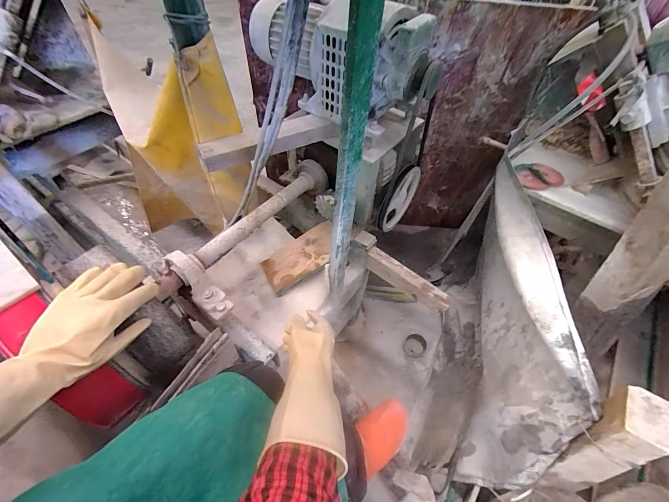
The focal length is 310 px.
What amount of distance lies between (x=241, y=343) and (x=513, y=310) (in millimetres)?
658

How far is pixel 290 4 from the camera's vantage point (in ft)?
1.374

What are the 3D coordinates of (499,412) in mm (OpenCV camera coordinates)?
(366, 357, 692)

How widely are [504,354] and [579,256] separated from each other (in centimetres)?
107.2

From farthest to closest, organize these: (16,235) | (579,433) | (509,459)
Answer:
1. (16,235)
2. (509,459)
3. (579,433)

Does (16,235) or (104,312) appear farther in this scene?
(16,235)

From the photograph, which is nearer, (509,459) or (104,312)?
(104,312)

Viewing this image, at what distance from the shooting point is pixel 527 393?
2.188 feet

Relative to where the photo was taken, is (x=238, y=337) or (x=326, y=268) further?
(x=326, y=268)

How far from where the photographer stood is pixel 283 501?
25.7 centimetres

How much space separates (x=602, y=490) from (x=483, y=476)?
9.56 inches

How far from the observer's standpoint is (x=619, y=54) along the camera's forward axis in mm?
578

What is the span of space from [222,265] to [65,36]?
2.690ft

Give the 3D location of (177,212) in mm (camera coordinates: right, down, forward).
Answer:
(-598, -147, 1192)

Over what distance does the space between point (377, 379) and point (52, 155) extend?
1276 millimetres

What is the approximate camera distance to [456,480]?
784 mm

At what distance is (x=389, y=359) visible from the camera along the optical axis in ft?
3.951

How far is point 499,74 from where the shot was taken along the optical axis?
0.984 metres

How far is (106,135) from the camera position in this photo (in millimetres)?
1044

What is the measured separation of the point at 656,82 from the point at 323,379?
812 millimetres

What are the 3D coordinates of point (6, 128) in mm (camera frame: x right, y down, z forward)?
(-803, -300, 768)

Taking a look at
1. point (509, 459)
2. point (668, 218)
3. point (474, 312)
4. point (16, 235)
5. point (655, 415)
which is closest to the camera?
point (655, 415)

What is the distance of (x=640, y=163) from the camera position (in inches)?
25.27
